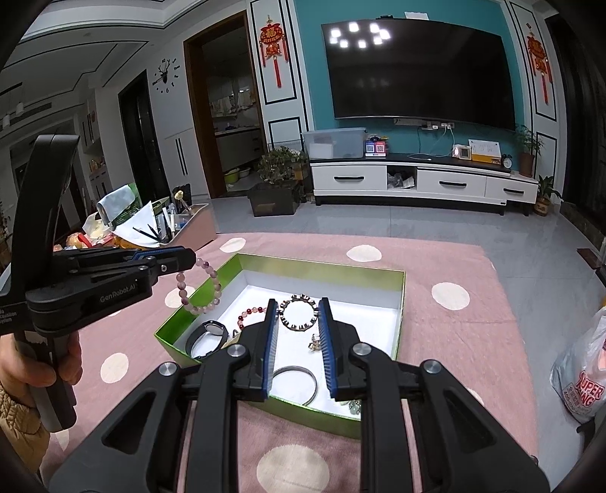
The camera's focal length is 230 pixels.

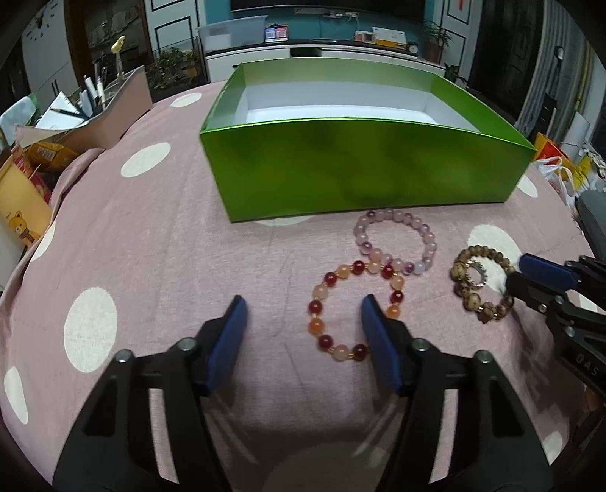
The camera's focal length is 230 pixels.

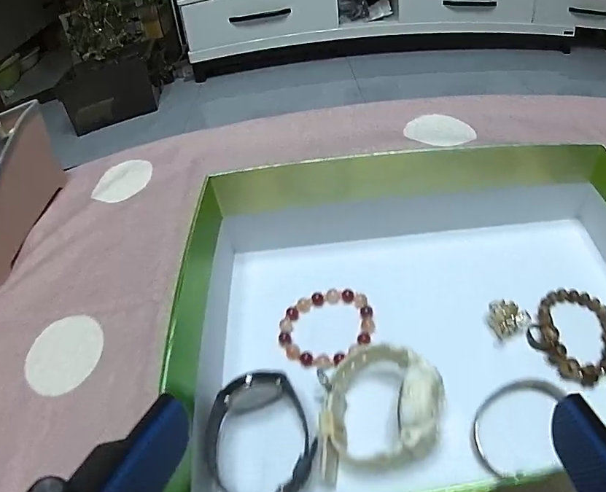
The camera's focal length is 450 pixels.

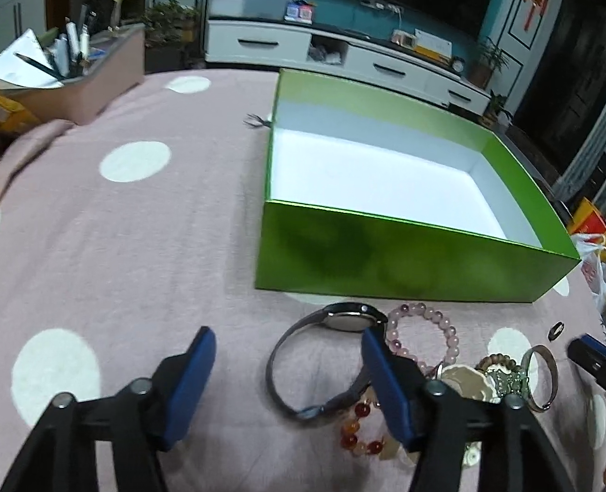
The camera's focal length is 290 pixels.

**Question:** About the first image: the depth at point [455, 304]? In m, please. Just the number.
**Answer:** 0.304

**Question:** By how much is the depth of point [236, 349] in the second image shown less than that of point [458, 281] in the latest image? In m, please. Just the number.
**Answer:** 0.081

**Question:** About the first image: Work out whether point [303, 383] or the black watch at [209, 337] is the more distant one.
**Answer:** black watch at [209, 337]

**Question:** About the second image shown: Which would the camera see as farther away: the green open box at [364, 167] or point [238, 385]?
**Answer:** green open box at [364, 167]

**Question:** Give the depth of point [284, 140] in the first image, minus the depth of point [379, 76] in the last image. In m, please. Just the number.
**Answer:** 0.456

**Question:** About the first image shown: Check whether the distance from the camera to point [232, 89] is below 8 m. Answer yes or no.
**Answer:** Yes

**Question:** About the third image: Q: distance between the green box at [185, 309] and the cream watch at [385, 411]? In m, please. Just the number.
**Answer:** 0.119

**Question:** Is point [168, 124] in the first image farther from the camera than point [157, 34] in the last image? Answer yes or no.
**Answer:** Yes

